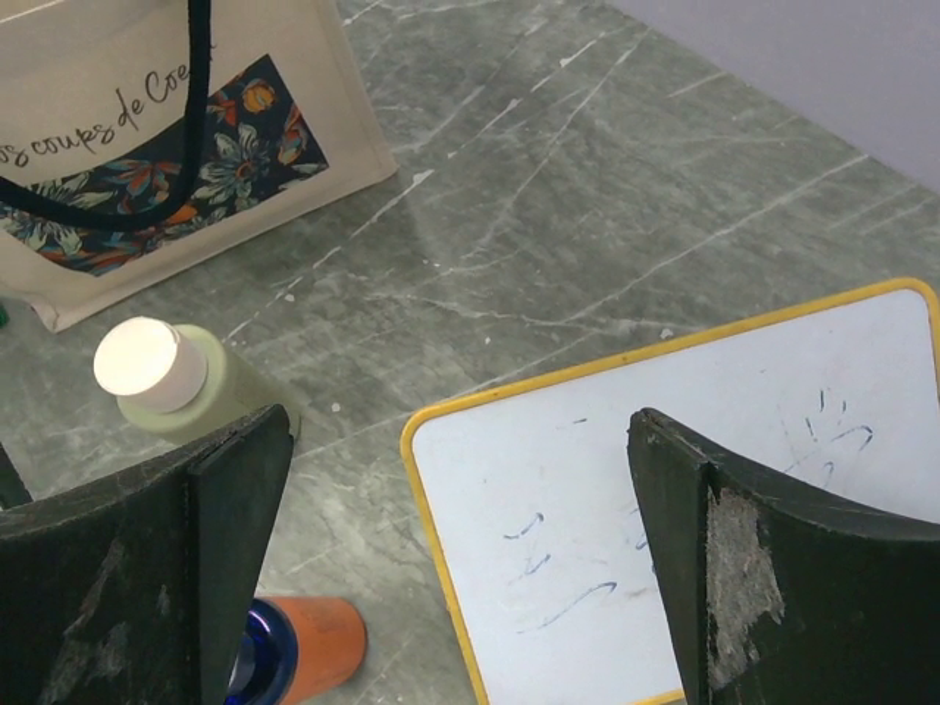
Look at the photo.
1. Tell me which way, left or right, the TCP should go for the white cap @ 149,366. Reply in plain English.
Left, no doubt.
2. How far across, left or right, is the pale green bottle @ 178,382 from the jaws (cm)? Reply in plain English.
It comes to 16.5 centimetres left.
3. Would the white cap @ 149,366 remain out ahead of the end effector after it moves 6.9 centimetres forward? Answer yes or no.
yes
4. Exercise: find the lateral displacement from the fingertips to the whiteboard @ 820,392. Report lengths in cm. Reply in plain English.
18.8 centimetres right, roughly.
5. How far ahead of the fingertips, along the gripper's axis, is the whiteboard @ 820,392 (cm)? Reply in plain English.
About 9.9 centimetres, forward only.
